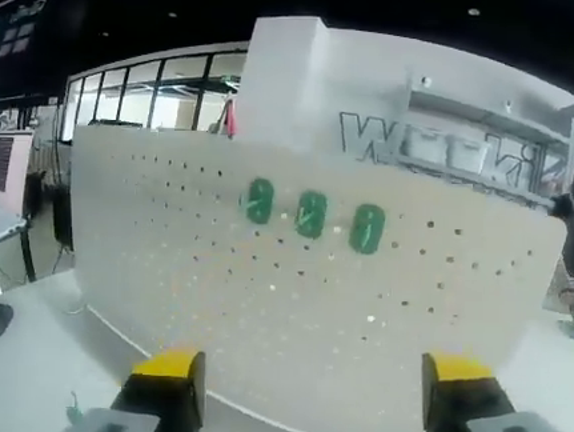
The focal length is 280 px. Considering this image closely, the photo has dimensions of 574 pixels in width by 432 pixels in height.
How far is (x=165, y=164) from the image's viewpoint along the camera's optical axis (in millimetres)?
313

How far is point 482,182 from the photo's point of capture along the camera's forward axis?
1.741 metres

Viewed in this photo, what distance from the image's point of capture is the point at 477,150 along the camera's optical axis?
1.635 m

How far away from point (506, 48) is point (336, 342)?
2955 mm

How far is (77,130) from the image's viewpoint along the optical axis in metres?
0.394

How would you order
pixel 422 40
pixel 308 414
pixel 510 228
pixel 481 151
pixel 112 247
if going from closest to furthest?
1. pixel 510 228
2. pixel 308 414
3. pixel 112 247
4. pixel 481 151
5. pixel 422 40

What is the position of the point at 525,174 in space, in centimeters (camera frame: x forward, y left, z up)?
(202.5, -233.0, 44.0)

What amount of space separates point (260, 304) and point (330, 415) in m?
0.175

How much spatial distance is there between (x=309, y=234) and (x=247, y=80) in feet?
9.479

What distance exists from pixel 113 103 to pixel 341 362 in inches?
241.35

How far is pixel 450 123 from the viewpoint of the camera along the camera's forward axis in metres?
2.247

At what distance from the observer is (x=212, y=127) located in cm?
281.3

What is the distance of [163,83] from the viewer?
4.097m

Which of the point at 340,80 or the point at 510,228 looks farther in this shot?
the point at 340,80

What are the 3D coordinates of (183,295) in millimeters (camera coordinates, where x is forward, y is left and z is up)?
(336, 135, -101)

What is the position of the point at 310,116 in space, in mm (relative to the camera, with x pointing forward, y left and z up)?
(2747, -233, 1013)

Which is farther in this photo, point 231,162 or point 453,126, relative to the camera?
point 453,126

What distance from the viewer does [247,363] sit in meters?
0.317

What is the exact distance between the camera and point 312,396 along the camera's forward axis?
0.956ft

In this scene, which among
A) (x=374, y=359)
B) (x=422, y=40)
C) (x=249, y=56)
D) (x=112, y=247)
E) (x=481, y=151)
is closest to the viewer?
(x=374, y=359)

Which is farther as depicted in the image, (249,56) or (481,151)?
(249,56)

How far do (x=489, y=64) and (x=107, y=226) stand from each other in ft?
10.376

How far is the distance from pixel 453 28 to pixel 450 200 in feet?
8.899
